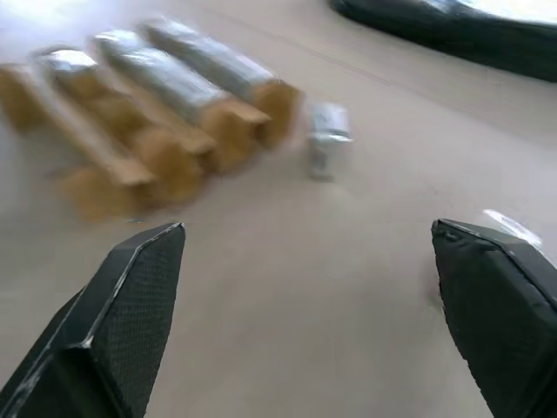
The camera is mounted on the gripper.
Operator: Is point (499, 241) nearer the camera than point (212, 108), or is it the reverse?
Robot: point (499, 241)
Operator: What is the distance between point (321, 119) and point (172, 67), measured point to point? Use m. Just the number.
Robot: 0.127
Operator: I need to know which is nearer the camera, point (489, 380) or point (172, 67).
Robot: point (489, 380)
Operator: dist point (499, 241) to point (489, 380)? Use m. Just the number.
Robot: 0.029
Operator: Compute the depth of point (99, 289) in camera coordinates. Use m. Just the number.
Robot: 0.063
Operator: From the viewpoint of this shot, is point (321, 119) under 0.11 m away?
Robot: no
